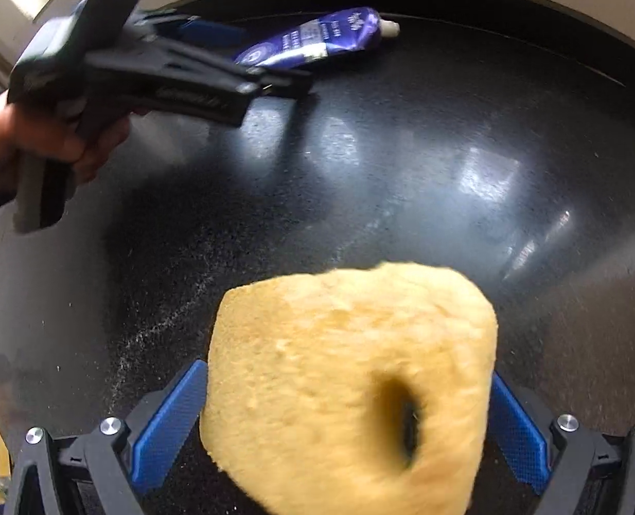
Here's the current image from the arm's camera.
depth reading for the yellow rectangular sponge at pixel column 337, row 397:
8cm.
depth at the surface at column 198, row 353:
15cm.
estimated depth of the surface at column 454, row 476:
6cm.
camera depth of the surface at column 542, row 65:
16cm.
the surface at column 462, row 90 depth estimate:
16cm.
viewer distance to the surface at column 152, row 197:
19cm.
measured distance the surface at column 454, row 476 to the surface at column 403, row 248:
10cm.
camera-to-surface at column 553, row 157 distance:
14cm.
